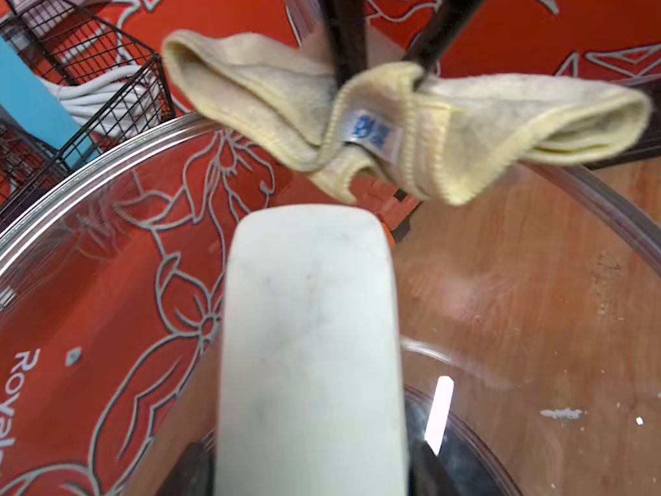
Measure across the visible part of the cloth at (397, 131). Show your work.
Actual size ≈ 15.4 cm
Edges: (191, 103), (597, 159)
Size in the image = √((597 − 191)² + (159 − 103)²) = 410 px
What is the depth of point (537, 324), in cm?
39.4
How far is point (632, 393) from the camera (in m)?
0.328
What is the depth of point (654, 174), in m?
0.430
